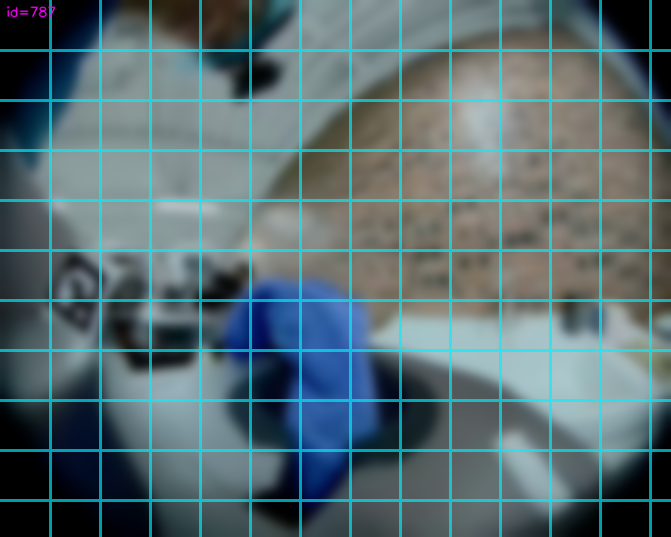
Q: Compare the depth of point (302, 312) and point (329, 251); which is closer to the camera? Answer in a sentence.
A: That's point (302, 312).
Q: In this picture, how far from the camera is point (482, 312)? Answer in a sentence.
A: I'd say 48.8 centimetres.
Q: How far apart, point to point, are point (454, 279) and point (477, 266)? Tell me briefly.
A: Straight line: 10.9 centimetres.
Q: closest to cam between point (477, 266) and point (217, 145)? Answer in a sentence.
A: I'd say point (477, 266).
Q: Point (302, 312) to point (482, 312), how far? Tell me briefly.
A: Roughly 74.7 centimetres.
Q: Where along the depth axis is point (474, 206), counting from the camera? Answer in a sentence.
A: That's 49.3 centimetres.
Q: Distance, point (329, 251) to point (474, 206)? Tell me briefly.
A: Looks like 90.1 centimetres.
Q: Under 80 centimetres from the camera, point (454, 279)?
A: Yes.
